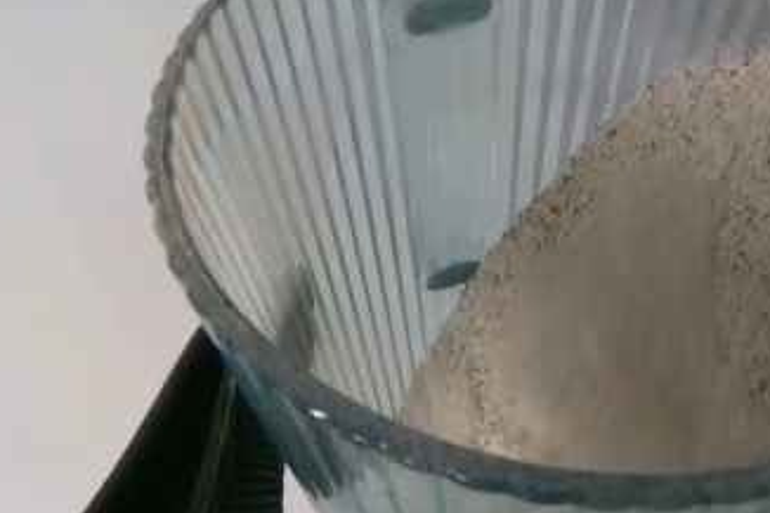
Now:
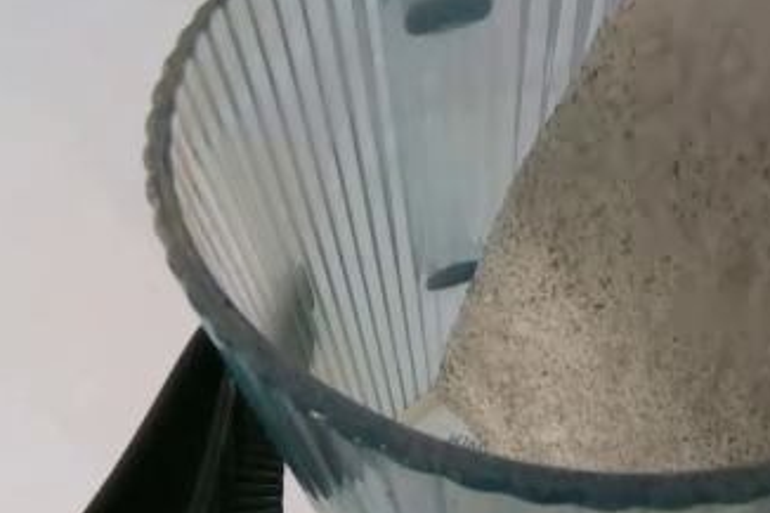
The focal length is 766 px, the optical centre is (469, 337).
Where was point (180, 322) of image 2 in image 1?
[103, 350]
